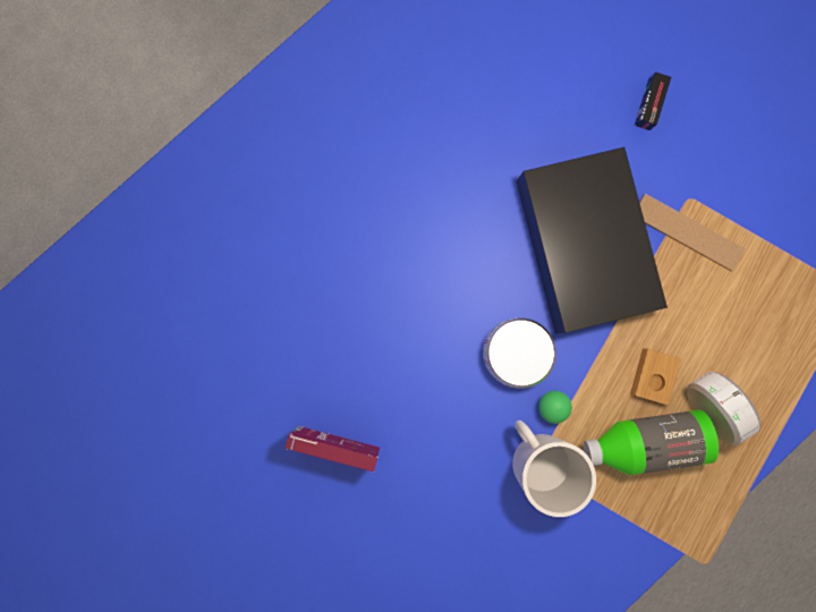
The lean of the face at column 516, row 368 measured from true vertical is 90 degrees.
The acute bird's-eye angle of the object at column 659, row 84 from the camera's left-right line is 72 degrees.
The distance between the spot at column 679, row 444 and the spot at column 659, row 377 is 4 in.
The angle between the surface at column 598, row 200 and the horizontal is 0 degrees.
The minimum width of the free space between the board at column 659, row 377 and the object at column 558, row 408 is 3 in.
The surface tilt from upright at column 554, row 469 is 90 degrees.
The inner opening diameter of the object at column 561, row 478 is 3 in.
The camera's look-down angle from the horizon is 87 degrees.
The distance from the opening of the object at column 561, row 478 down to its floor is 3 in.
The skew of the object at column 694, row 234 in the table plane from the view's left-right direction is 29 degrees.
